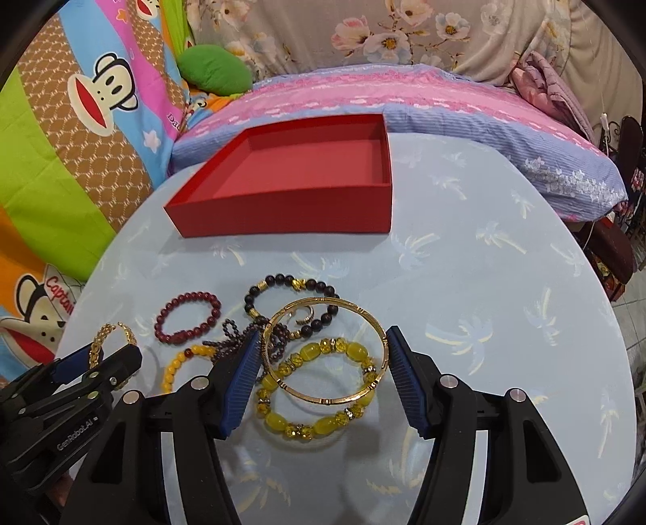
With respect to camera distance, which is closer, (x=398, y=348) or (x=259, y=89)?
(x=398, y=348)

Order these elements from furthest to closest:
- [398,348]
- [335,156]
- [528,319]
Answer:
[335,156], [528,319], [398,348]

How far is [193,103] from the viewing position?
597 mm

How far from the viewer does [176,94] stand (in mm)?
495

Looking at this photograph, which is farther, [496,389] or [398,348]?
[496,389]

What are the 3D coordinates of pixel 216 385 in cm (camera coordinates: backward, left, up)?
(-7.3, 3.6, -3.8)

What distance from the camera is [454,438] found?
0.152 feet

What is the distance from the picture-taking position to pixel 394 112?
0.39 m

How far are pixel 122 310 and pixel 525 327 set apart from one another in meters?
0.38

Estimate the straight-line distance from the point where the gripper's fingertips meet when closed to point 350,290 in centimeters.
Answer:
6.4

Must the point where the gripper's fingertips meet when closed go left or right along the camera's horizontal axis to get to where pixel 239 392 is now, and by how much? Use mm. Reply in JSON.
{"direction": "left", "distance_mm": 31}

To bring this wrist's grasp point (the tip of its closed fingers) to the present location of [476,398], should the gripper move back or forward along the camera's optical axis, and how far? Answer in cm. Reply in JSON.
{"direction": "back", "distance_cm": 7.0}

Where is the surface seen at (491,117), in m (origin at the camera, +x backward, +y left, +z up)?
(-0.366, -0.353, 0.326)

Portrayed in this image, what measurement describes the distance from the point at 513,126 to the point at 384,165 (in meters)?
0.39

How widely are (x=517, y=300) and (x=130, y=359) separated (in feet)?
0.94

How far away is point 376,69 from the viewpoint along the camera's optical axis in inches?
31.37

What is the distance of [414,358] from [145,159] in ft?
1.84

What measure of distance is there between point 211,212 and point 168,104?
1.772ft

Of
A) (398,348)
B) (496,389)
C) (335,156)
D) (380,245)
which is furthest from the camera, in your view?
(335,156)

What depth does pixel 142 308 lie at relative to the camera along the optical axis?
0.21 meters

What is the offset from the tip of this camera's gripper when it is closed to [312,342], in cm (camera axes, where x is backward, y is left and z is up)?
(-3.6, 0.9, -1.1)

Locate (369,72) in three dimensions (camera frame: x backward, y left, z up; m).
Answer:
(-0.779, -0.186, 0.819)

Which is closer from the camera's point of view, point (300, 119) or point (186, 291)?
point (186, 291)

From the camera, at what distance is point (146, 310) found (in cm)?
20.4

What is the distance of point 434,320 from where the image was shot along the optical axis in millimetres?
160

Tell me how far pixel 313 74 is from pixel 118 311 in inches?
44.84

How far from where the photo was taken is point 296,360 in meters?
0.15
